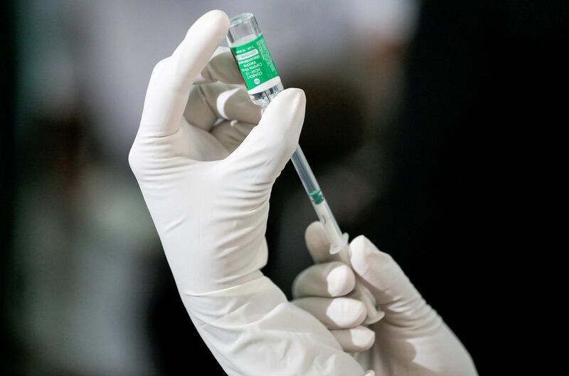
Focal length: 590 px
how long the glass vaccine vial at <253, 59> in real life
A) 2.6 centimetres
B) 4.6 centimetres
B) 4.6 centimetres

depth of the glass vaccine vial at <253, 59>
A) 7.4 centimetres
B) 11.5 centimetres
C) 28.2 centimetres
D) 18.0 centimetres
C) 28.2 centimetres

